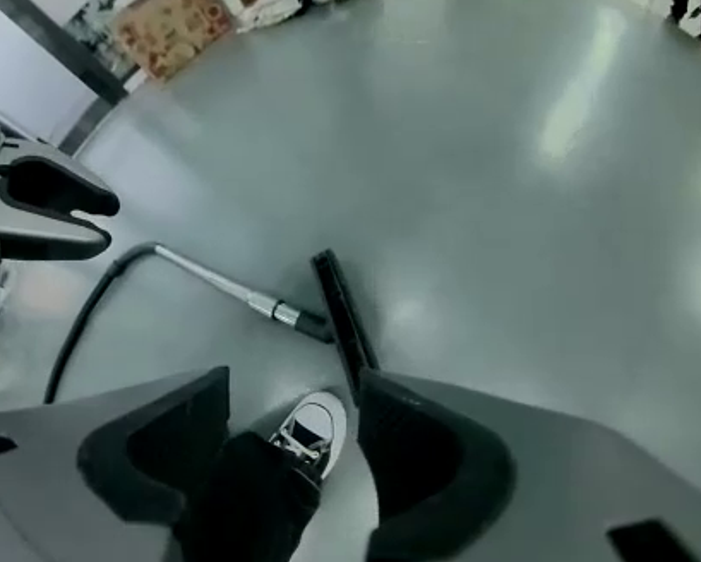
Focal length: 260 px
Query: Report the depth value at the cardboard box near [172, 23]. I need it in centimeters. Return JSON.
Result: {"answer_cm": 74.6}
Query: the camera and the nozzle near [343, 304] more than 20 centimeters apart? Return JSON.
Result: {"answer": true}
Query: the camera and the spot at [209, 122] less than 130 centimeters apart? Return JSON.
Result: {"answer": true}
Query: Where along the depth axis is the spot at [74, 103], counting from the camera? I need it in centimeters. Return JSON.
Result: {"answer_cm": 84.0}
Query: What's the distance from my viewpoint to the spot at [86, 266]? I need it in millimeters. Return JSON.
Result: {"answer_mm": 653}
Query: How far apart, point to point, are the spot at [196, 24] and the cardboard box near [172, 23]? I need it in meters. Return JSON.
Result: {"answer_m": 0.142}
